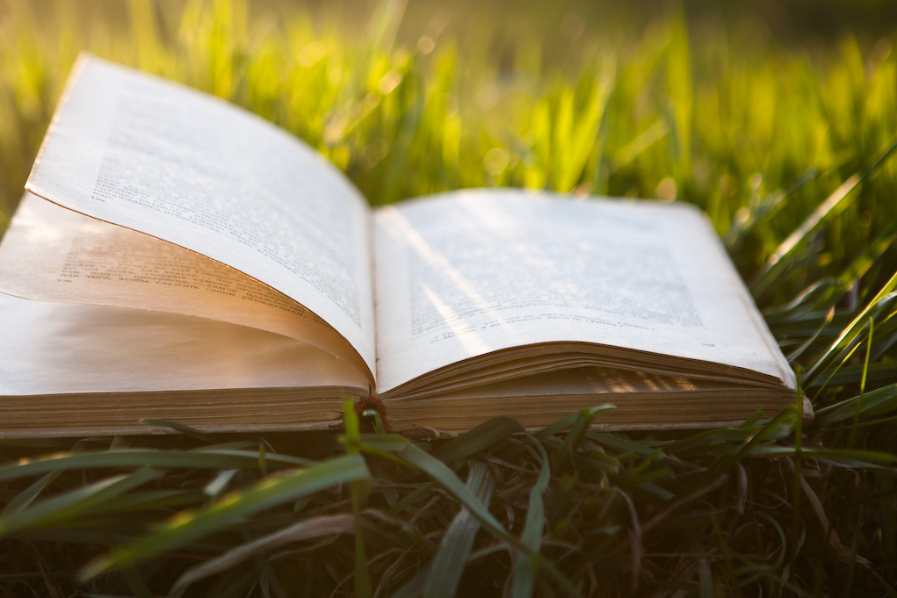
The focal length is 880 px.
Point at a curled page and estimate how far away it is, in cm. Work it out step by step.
Position in the image: (140, 276)
Edge pixels: (4, 238), (361, 358)
Apparent size = √((361 − 4)² + (358 − 238)²) = 377 px
True size ≈ 11.8 cm
Depth = focal length × true size ÷ apparent size = 880 × 11.8 ÷ 377 = 27.5 cm
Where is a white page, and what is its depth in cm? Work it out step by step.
Position in the image: (556, 281)
Edge pixels: (376, 271), (749, 297)
Apparent size = √((749 − 376)² + (297 − 271)²) = 374 px
True size ≈ 13.3 cm
Depth = focal length × true size ÷ apparent size = 880 × 13.3 ÷ 374 = 31.3 cm
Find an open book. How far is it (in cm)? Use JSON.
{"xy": [332, 290], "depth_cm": 28.5}
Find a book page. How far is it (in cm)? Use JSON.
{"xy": [128, 354], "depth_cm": 27.5}
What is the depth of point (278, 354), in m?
0.276
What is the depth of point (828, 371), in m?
0.293
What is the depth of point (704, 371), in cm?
27.0
